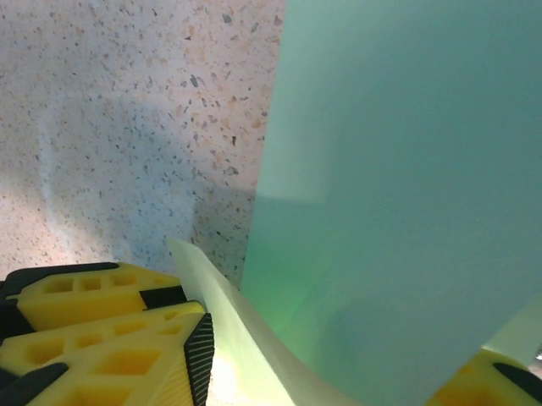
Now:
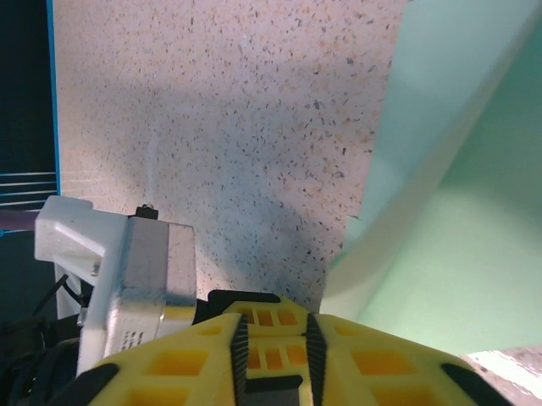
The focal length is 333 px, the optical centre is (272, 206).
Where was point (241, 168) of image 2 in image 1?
[118, 169]
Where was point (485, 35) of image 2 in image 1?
out of view
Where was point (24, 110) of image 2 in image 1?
out of view
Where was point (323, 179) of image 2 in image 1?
[213, 178]
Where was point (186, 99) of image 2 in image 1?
[40, 82]
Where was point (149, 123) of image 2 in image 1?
[1, 117]
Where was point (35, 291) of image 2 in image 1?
out of view
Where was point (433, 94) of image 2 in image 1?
[333, 58]
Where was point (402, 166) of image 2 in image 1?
[305, 156]
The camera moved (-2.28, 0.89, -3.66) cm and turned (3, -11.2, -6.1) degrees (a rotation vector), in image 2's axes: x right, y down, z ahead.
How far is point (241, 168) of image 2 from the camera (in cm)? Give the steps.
Same point in image 1: (118, 169)
Lens distortion: small
Without the rotation = (118, 169) rotated by (-3, 11.2, 6.1) degrees = (195, 177)
Shift in x = 195 - 241 = -46 px
Pixels from centre = 195 - 272 = -77 px
Depth = (focal length * move right - pixels from centre * move ahead) / shift = (333 * (-2.28) - (-77) * (-3.66)) / (-46) = (-759.24 - 281.82) / (-46) = -1041.06 / (-46) = 22.6 cm
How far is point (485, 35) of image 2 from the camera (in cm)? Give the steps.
Same point in image 1: out of view, so can't triangulate
Depth: about 11.7 cm
